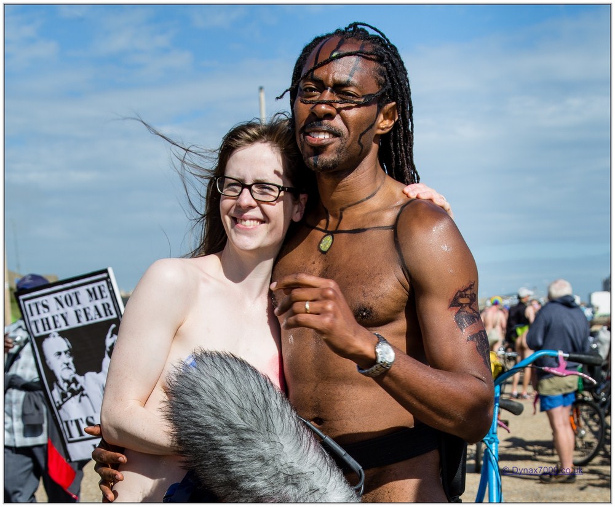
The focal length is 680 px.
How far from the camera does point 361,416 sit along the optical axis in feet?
8.24

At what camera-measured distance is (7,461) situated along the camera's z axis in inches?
226

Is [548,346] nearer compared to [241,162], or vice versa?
[241,162]

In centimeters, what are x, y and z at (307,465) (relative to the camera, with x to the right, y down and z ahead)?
(0, 67, 213)

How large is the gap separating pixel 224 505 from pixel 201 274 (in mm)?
1053

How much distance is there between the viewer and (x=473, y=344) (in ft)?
7.66

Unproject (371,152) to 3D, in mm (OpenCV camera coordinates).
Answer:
(260, -414, 2764)

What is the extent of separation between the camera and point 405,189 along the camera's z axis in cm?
272

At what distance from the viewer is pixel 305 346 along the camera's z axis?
266 cm

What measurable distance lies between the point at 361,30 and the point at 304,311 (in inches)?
57.3

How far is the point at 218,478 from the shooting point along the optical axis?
2.07 metres

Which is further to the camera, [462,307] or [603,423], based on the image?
[603,423]

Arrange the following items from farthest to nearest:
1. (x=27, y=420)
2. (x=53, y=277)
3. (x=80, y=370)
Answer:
(x=53, y=277), (x=27, y=420), (x=80, y=370)

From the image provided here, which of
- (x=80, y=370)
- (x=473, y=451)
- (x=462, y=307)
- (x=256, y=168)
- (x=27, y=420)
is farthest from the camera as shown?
(x=473, y=451)

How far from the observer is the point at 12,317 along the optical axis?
373 inches

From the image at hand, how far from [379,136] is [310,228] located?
485 millimetres

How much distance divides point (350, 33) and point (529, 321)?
39.2 feet

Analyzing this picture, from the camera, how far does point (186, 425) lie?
2104 millimetres

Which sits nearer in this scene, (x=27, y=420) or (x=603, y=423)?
(x=27, y=420)

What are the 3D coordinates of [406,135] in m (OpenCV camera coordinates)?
(0.43, -0.51, 2.95)

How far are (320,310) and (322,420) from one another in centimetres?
79

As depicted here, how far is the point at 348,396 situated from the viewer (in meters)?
2.54

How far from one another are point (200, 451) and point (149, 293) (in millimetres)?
789
